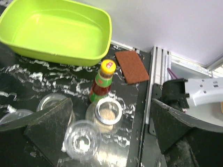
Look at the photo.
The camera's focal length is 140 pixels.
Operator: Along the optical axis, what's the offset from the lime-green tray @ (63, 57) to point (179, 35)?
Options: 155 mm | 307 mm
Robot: 155 mm
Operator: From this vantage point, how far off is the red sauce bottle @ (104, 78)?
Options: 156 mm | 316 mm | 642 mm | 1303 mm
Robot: 316 mm
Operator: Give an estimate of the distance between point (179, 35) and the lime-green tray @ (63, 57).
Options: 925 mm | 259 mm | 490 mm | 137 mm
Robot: 490 mm
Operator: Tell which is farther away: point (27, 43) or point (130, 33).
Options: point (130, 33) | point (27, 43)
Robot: point (130, 33)
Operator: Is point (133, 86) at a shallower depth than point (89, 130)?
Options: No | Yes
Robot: No
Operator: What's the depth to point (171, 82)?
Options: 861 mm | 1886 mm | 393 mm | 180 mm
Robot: 393 mm
